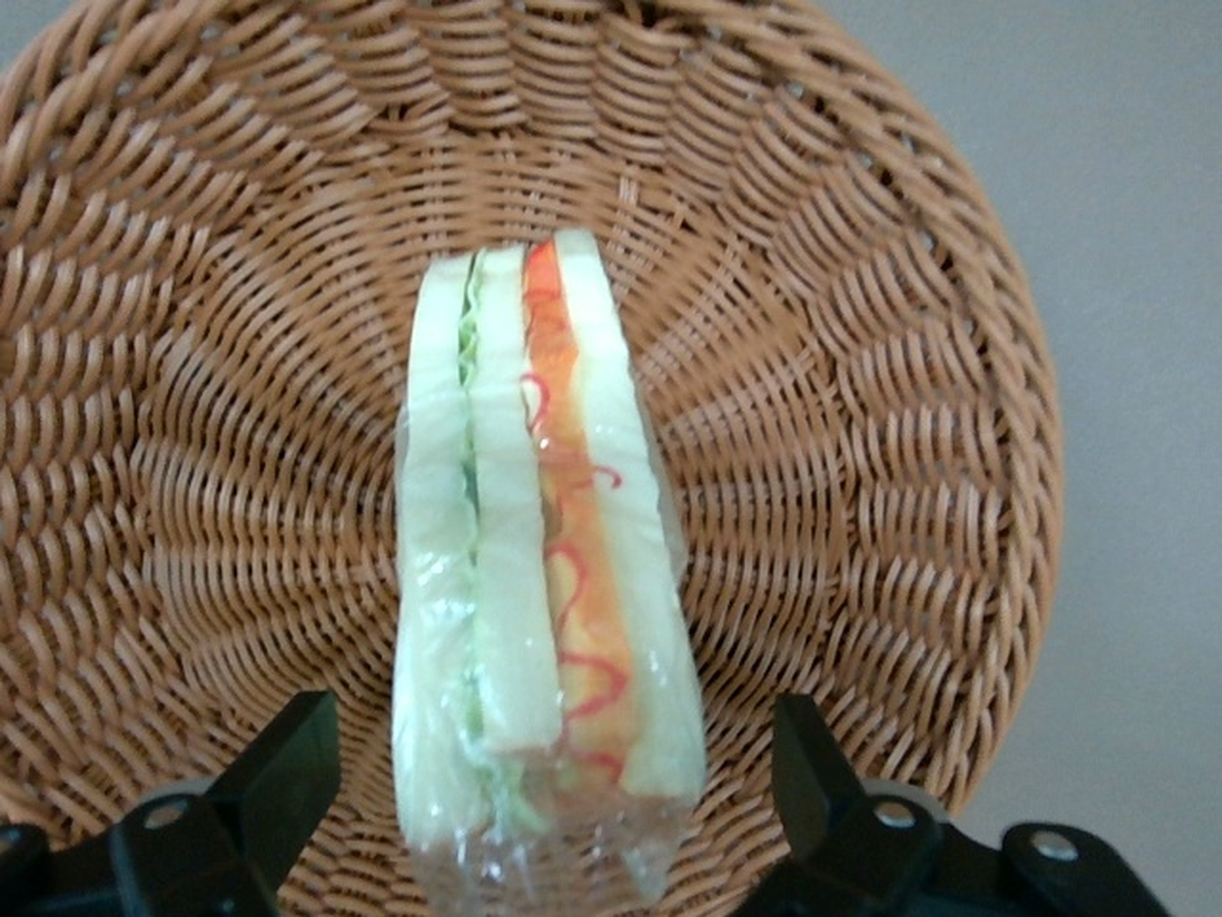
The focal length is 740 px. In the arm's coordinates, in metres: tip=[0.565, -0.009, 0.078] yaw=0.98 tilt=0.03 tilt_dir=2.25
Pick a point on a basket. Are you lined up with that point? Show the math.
Basket: pixel (858, 381)
Where the gripper would land: (561, 705)
Error right in the image ≈ 0.084 m
Error up in the image ≈ 0.069 m
Image right, in the arm's axes = (cos(yaw), sin(yaw)) = (cos(0.98), sin(0.98)) = (0.557, 0.830)
Image up, in the arm's axes = (-sin(yaw), cos(yaw)) = (-0.830, 0.557)
Move = error right × image right + error up × image up = 0.084 × (0.557, 0.830) + 0.069 × (-0.830, 0.557) = (-0.010, 0.108) m
Goal = tip + move = (0.565, -0.009) + (-0.010, 0.108) = (0.555, 0.099) m
Length of the move = √((-0.010)² + 0.108²) = 0.108 m
Lined up (within 0.02 m)? 0.108 ≥ 0.02, so no
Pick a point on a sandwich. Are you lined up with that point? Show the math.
Sandwich: pixel (541, 572)
Where the gripper would land: (561, 705)
Error right in the image ≈ -0.002 m
Error up in the image ≈ 0.039 m
Image right, in the arm's axes = (cos(yaw), sin(yaw)) = (cos(0.98), sin(0.98)) = (0.557, 0.830)
Image up, in the arm's axes = (-sin(yaw), cos(yaw)) = (-0.830, 0.557)
Move = error right × image right + error up × image up = -0.002 × (0.557, 0.830) + 0.039 × (-0.830, 0.557) = (-0.033, 0.020) m
Goal = tip + move = (0.565, -0.009) + (-0.033, 0.020) = (0.532, 0.011) m
Length of the move = √((-0.033)² + 0.020²) = 0.039 m
Lined up (within 0.02 m)? 0.039 ≥ 0.02, so no
